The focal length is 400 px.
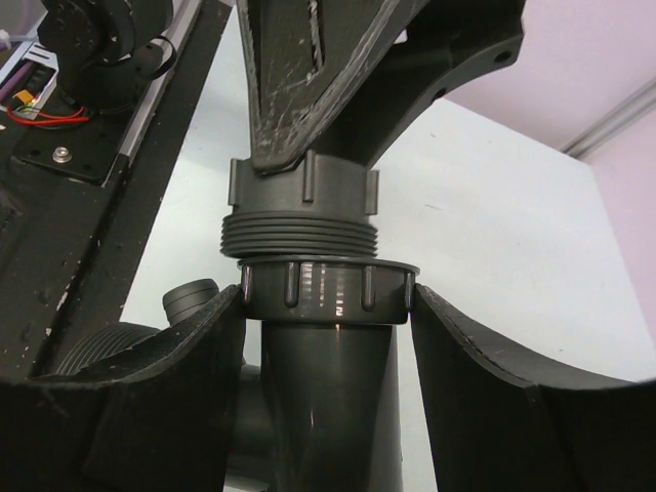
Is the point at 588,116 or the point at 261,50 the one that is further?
the point at 588,116

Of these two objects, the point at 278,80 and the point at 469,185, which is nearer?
the point at 278,80

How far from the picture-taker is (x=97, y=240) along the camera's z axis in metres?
0.345

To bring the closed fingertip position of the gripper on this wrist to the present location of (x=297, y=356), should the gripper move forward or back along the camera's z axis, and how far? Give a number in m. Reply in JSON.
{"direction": "back", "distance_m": 0.025}

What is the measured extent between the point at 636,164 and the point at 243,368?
81.7cm

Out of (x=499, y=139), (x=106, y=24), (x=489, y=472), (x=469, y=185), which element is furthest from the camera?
(x=499, y=139)

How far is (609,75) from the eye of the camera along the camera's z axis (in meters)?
0.672

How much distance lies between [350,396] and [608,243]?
2.392 ft

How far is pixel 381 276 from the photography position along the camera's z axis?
130 millimetres

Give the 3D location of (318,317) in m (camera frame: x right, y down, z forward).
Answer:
(-0.004, 0.021, 0.123)

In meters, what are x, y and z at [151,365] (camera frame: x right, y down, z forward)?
(-0.035, 0.023, 0.077)

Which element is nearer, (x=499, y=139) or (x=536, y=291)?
(x=536, y=291)

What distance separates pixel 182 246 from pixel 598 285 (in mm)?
598

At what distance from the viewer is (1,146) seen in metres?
0.336

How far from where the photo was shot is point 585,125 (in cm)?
76.0

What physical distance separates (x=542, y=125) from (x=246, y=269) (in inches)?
31.57

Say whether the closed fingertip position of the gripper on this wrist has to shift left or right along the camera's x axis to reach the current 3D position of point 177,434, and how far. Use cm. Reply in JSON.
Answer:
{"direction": "left", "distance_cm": 2.9}

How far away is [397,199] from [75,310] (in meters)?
0.365

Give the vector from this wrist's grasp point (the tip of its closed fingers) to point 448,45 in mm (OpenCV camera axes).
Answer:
(52, -105, 24)

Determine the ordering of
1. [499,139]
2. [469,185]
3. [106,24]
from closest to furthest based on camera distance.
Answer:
[106,24] → [469,185] → [499,139]

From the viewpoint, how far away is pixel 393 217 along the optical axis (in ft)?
1.621

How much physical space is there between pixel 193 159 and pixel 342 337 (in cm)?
34.6

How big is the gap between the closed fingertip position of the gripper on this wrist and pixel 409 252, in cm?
34.0

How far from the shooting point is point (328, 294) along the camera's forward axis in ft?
0.404

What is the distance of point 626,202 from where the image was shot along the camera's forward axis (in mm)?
699

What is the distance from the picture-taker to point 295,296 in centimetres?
12.3

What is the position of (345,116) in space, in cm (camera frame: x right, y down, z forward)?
(0.6, -5.9, 18.0)
